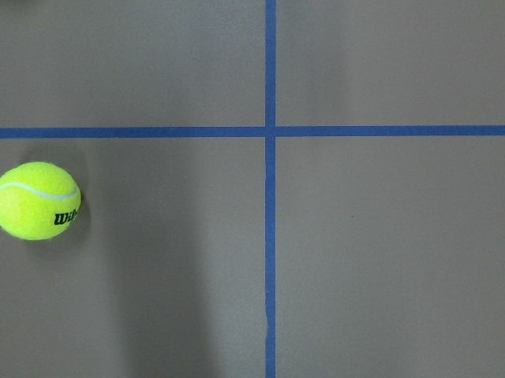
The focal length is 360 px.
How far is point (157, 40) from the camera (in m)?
0.348
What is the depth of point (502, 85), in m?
0.356
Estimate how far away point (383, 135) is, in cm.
35.7
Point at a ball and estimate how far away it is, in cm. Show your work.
Pixel: (39, 194)
Edges: (40, 161), (40, 239)
Span in pixels = 239 - 161 = 78 px
Physical span ≈ 6.7 cm
Distance from the camera = focal length * physical span / span in pixels = 360 * 6.7 / 78 = 30.9 cm
